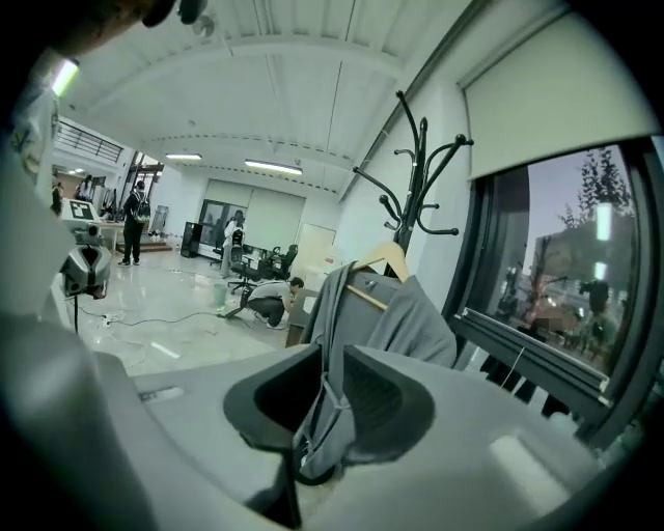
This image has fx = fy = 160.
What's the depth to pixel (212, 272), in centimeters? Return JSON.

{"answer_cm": 320.5}

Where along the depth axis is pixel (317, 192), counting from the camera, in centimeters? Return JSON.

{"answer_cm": 416.7}

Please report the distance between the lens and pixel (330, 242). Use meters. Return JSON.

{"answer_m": 3.996}

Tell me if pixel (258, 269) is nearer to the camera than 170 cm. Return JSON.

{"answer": false}

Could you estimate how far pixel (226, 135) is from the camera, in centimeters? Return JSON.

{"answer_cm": 216.7}

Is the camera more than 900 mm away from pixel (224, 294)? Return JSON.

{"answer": true}

